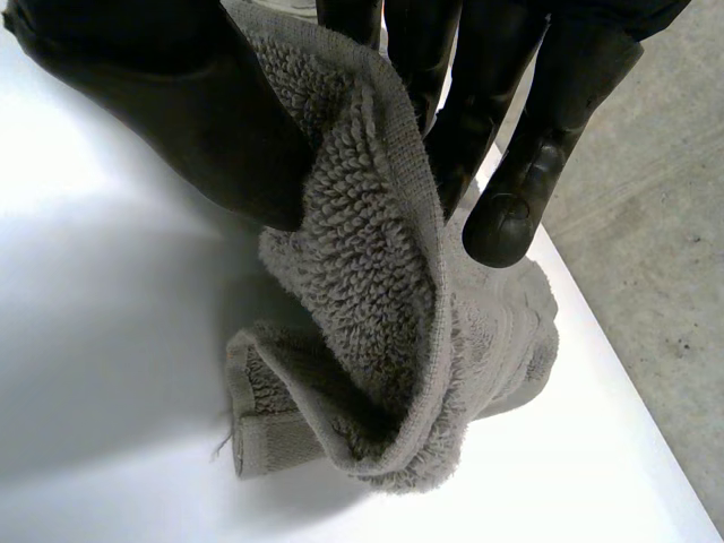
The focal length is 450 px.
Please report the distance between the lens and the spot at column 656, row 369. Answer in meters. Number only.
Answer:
0.576
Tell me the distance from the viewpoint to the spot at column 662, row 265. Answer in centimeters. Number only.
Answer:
57.9
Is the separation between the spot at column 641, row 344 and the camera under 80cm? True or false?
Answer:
True
